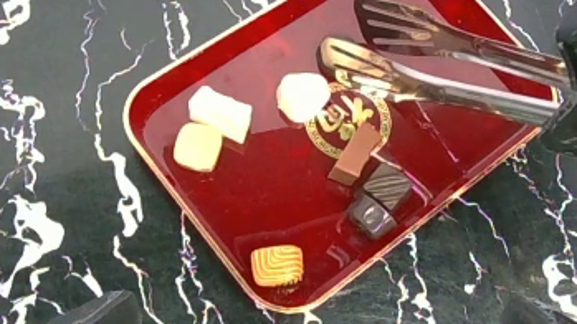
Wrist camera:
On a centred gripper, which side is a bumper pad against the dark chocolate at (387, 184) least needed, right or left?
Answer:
left
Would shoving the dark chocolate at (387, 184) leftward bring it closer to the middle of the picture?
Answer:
yes
